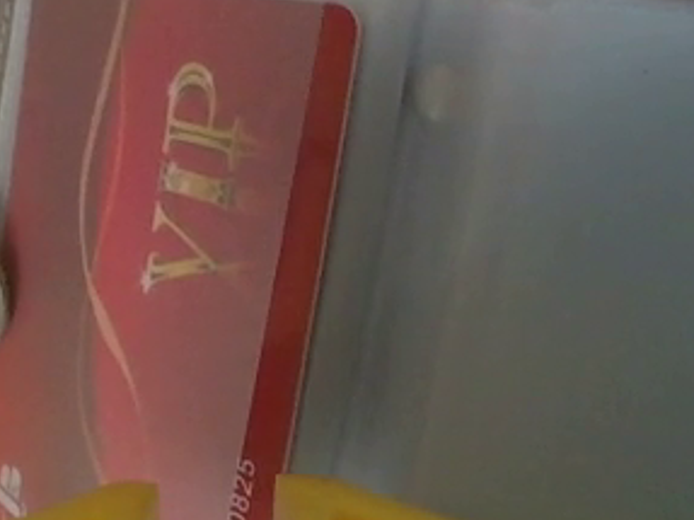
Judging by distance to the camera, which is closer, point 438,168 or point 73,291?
point 438,168

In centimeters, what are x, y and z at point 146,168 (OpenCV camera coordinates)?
(-2.5, -1.2, 11.8)

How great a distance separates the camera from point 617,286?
93mm

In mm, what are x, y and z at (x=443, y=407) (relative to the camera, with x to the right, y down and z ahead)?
(10, 15, 103)

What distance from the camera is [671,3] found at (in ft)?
0.289

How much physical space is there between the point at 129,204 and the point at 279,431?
0.113ft

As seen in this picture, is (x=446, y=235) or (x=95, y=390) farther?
(x=95, y=390)

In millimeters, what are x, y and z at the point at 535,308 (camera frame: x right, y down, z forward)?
(18, 4, 97)

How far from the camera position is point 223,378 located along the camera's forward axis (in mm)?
115

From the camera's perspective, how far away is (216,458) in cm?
11.7

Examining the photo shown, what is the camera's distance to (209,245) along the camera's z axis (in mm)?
114

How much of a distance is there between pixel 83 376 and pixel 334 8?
6.0 centimetres

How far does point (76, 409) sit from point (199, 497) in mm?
23

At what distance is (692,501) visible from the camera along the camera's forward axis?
0.303 ft

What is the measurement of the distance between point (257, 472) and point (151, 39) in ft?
0.177

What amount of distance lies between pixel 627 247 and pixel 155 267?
2.20 inches

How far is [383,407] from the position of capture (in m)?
0.107

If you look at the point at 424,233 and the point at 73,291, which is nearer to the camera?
the point at 424,233

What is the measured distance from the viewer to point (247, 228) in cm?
11.1

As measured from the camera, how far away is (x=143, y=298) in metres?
0.120

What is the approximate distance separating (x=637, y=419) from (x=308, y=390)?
0.114 feet
